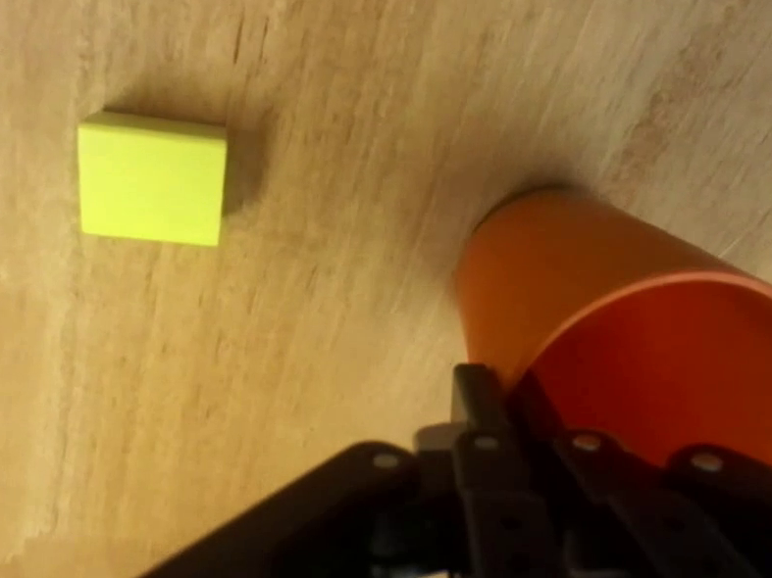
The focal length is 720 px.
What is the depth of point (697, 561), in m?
0.090
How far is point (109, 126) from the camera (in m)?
0.168
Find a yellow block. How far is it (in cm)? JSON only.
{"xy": [149, 160], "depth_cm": 17.2}
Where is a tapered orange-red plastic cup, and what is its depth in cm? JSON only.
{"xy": [664, 343], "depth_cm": 21.2}
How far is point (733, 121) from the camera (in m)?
0.215
